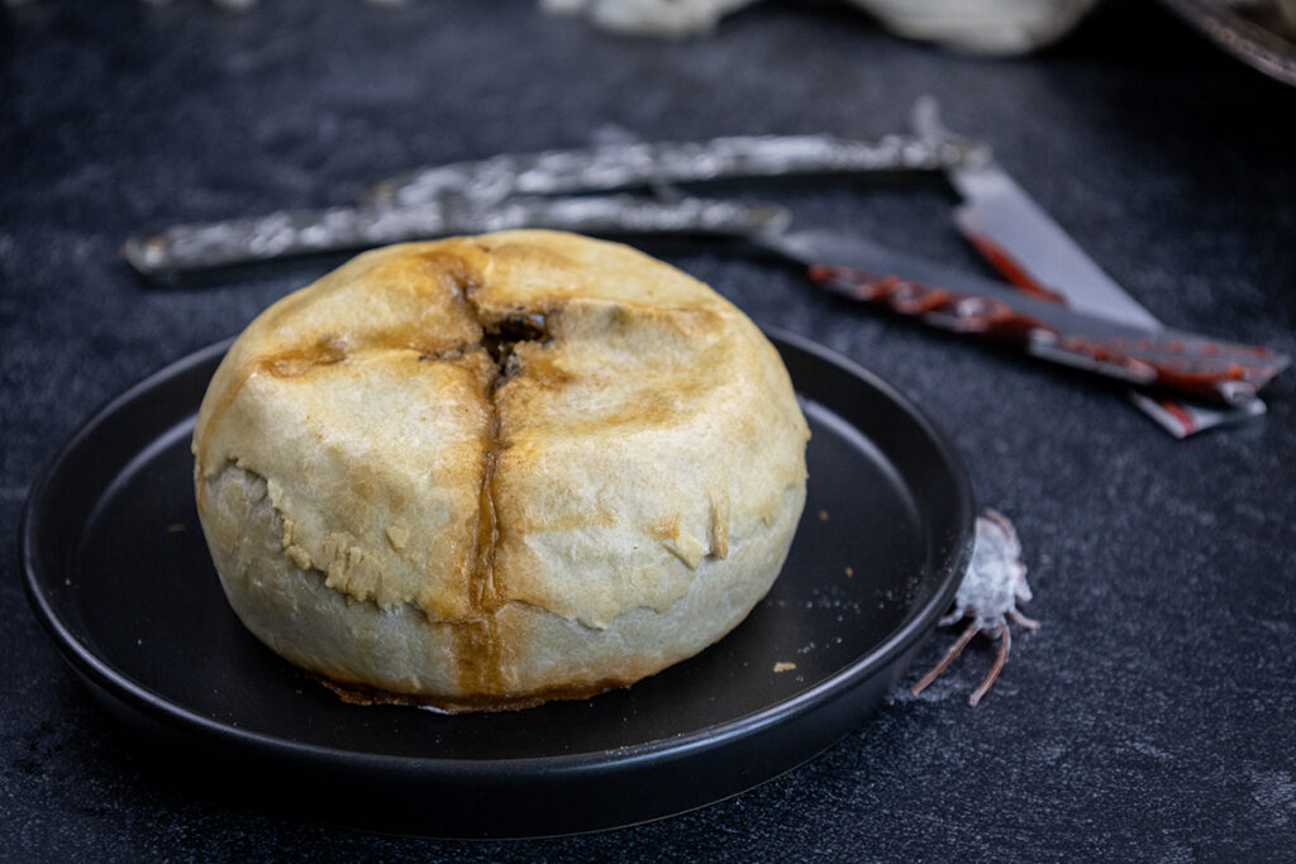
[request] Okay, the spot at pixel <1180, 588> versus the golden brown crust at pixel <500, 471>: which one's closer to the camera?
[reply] The golden brown crust at pixel <500, 471> is closest.
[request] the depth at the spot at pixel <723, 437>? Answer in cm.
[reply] I'd say 38.0 centimeters.
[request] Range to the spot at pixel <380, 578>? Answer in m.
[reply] Approximately 0.364 meters.
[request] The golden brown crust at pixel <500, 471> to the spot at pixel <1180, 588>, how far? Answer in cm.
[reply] Approximately 16.6 centimeters.
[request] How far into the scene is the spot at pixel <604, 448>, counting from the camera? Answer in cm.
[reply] It's 36.9 centimeters away.
